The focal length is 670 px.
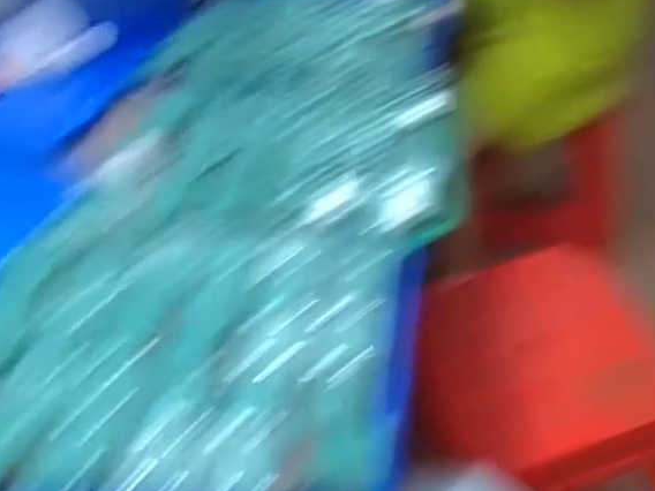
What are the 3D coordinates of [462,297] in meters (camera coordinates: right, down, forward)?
(0.226, 0.088, 1.101)

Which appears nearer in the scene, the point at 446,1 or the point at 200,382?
the point at 200,382

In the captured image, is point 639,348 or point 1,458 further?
point 639,348

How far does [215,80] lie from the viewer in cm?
82.3

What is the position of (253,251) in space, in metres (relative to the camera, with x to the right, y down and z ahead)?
(-0.057, 0.005, 0.558)

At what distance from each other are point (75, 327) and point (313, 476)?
22.2 cm

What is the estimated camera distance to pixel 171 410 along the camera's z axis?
1.475 ft

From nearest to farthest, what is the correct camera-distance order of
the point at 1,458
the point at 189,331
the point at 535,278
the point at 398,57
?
1. the point at 1,458
2. the point at 189,331
3. the point at 398,57
4. the point at 535,278

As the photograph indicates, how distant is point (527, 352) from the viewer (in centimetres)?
100.8

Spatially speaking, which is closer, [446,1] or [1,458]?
[1,458]

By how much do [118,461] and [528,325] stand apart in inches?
28.52

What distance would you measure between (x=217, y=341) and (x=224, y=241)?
0.108m

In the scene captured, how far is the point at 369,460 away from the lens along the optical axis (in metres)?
0.408

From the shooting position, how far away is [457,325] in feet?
3.595

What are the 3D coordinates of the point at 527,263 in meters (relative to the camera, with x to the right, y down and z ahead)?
(0.317, 0.029, 1.034)

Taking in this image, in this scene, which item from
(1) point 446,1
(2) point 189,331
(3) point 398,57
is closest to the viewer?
(2) point 189,331

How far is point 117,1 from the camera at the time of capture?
100.0 centimetres

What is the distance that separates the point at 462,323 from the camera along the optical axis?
3.575ft

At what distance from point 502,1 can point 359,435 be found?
0.911m

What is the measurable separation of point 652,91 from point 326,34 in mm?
1197

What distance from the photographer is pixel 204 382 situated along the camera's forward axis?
0.462 metres

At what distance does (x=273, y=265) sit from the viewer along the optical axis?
1.784 ft

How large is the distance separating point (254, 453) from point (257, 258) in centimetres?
17.6
